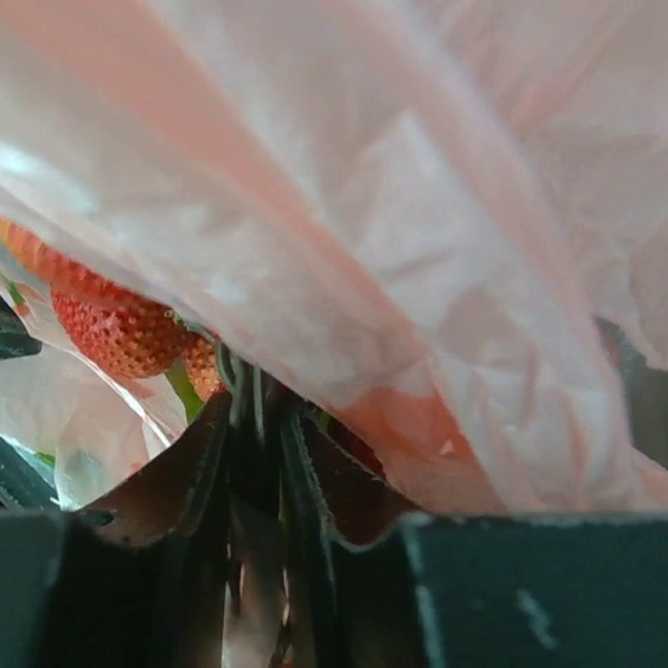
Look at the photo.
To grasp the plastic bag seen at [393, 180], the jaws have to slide right.
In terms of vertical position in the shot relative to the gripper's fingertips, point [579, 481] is further down.
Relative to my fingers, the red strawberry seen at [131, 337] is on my left.
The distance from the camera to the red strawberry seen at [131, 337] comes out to 15.3 cm.
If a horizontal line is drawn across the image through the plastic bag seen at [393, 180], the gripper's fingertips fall below it.
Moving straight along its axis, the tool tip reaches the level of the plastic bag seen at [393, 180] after 2.0 cm.
